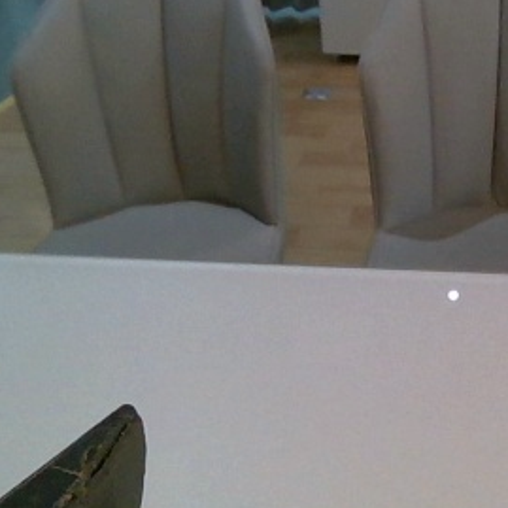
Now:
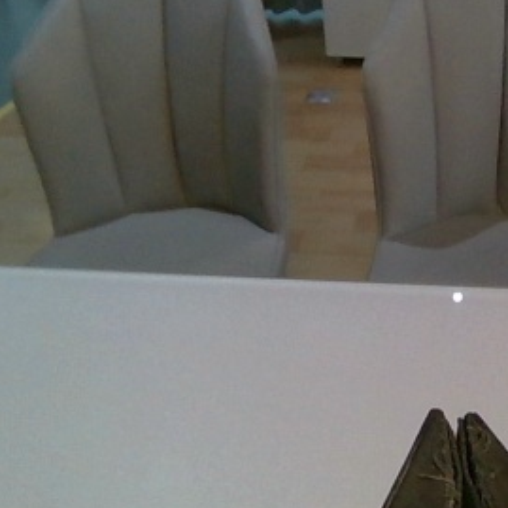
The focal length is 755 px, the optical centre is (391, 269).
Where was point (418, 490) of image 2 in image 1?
on the gripper
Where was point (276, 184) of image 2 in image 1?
[274, 177]
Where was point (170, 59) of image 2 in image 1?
[169, 53]
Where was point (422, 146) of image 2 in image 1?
[418, 139]
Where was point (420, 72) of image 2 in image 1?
[416, 66]
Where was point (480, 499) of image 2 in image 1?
on the gripper
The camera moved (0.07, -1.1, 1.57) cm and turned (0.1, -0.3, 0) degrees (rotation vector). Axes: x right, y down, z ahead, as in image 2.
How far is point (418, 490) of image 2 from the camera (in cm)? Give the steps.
Same point in image 1: it moves with the camera, so can't triangulate
Estimated depth ≈ 8.2 cm
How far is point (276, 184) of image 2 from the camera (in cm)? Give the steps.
Same point in image 1: (274, 177)
Lens distortion: small
Corrected for the turn = (274, 177) rotated by (-0.1, 0.3, 0) degrees = (278, 178)
Parallax in y = 178 − 184 = -6 px, too small to triangulate
Estimated depth ≈ 124.7 cm
